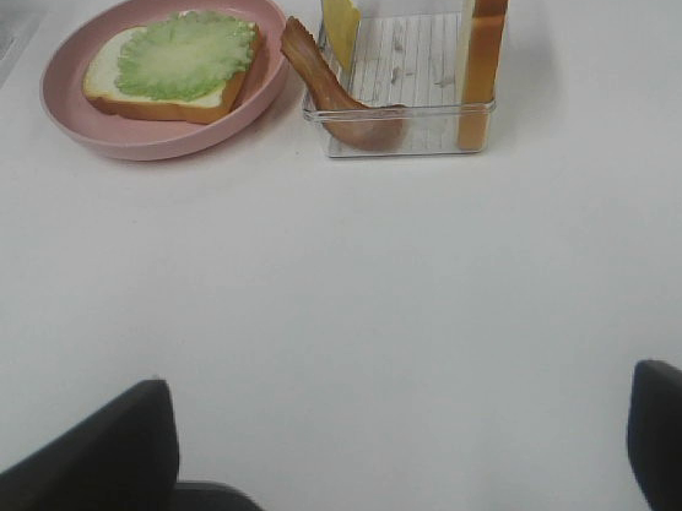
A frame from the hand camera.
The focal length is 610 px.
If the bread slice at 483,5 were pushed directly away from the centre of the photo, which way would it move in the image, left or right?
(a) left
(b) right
(b) right
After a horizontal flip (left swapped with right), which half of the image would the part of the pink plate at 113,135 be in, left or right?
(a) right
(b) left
(a) right
